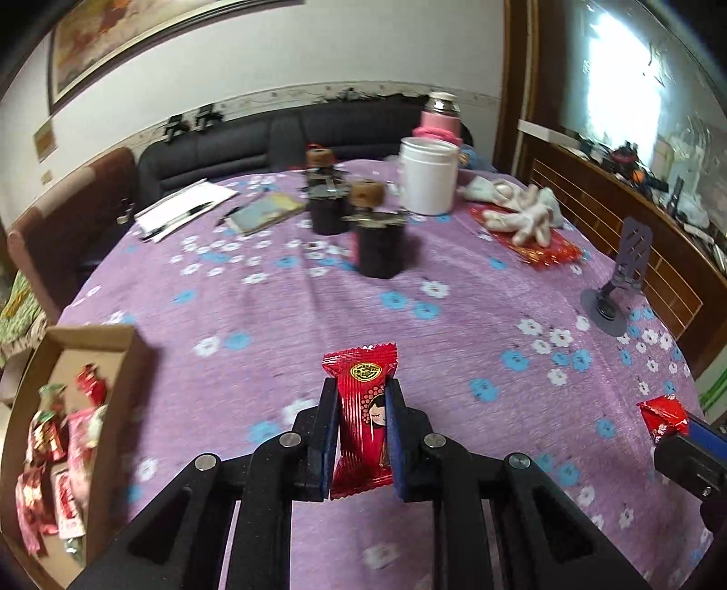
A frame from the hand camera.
the spot at pixel x=353, y=145 z distance from camera (centimetres): 119.5
Euclidean the spot at pixel x=599, y=333–the spot at pixel x=229, y=169 (centimetres): 147.0
depth at the spot at pixel x=400, y=135 (centimetres): 119.9
the spot at pixel x=229, y=169 camera distance (centimetres): 112.7
camera-nearest of the spot at pixel x=573, y=435 and the spot at pixel x=132, y=341: spot at pixel x=573, y=435
the spot at pixel x=400, y=135 to the spot at pixel x=353, y=145 straight line (centimetres): 24.5
sensor-to-spot at pixel x=599, y=333 distance (centimetres): 22.7
